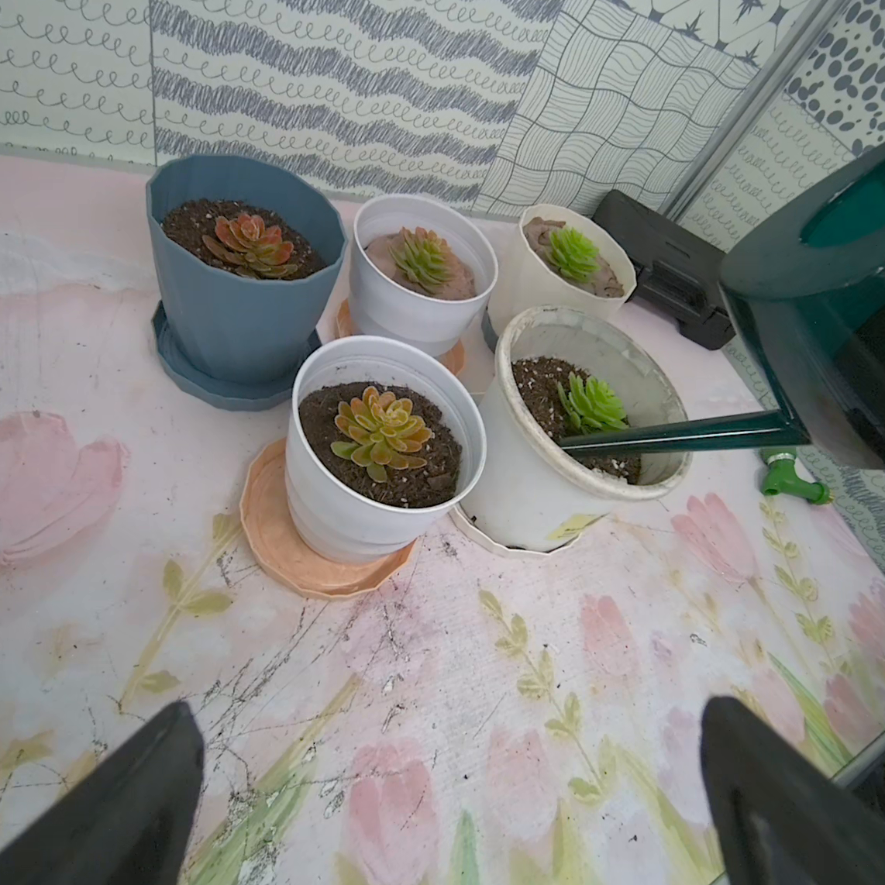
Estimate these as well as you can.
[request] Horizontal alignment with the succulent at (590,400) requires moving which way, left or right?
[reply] Looks like right.
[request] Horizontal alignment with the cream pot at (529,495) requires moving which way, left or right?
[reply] Looks like right.
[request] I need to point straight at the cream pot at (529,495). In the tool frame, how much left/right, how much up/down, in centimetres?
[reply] It's 5.8 centimeters right and 12.2 centimeters down in the gripper's frame.
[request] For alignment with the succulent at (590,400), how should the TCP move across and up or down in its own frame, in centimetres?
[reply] The in-plane displacement from the gripper axis to the succulent at (590,400) amounts to 11.0 centimeters right and 7.5 centimeters down.
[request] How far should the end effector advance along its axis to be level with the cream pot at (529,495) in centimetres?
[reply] Around 26.0 centimeters forward.
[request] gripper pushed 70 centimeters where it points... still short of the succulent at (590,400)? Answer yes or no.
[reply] No
